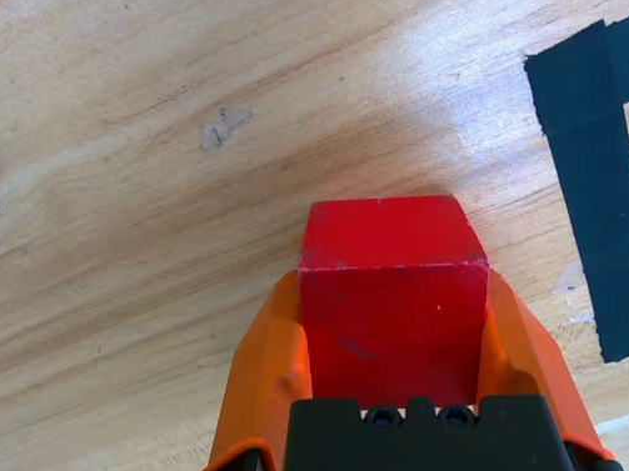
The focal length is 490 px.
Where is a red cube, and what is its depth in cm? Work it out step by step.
Pixel: (395, 266)
Endpoints: (301, 305), (485, 299)
Size in pixels = √((485 − 301)² + (305 − 299)²) = 184 px
Real size ≈ 4.0 cm
Distance = focal length × real size / size in pixels = 490 × 4.0 / 184 = 10.7 cm
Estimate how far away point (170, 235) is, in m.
0.143
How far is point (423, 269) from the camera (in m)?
0.103
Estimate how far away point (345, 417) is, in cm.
7.4
